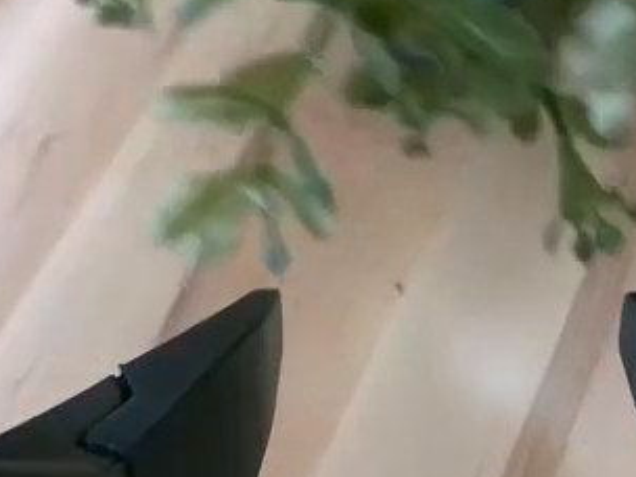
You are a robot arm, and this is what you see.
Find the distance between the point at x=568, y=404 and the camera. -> Approximately 18.1 centimetres
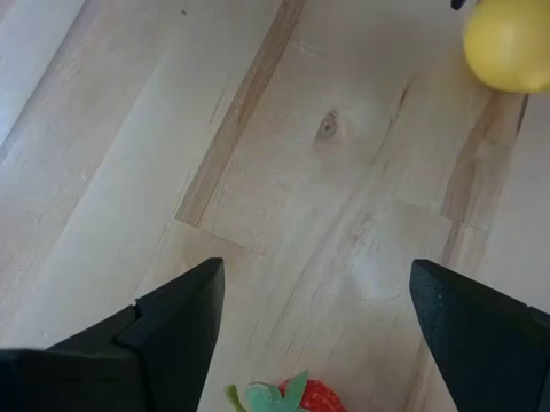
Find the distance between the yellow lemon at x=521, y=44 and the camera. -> Approximately 14.7 centimetres
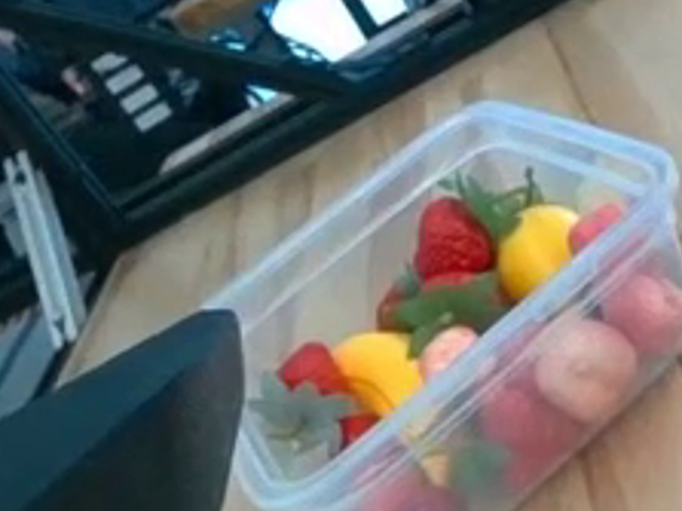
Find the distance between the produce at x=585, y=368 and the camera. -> Approximately 31.4 centimetres
